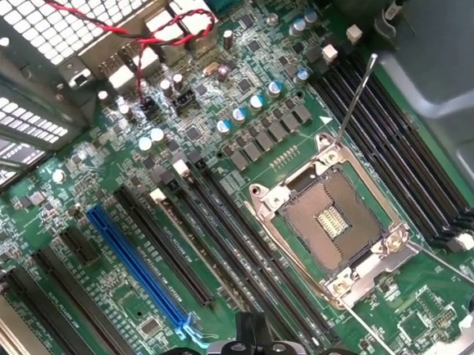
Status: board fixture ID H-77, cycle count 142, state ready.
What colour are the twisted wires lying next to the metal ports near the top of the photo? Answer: Red and black
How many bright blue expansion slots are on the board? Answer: There is one bright blue expansion slot.
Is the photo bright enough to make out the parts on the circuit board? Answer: Yes, the scene is well lit and the parts on the board are easy to make out.
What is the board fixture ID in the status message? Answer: The board fixture ID is H-77.
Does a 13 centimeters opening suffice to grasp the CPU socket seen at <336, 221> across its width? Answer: Yes
